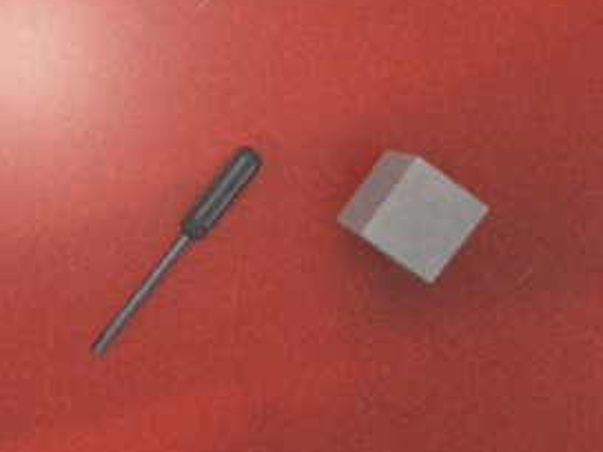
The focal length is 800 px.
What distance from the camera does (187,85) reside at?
379 mm

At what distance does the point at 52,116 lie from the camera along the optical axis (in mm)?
367

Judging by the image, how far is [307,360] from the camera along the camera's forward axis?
0.414 meters

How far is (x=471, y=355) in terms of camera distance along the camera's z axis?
1.423 feet

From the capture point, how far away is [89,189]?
376 mm

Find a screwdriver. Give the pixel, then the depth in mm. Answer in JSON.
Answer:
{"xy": [191, 231], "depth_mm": 376}

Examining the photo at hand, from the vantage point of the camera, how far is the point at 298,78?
15.37 inches

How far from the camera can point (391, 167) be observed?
1.265 ft

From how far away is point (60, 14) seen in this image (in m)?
0.361

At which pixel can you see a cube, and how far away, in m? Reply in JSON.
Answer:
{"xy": [413, 213], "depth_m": 0.371}
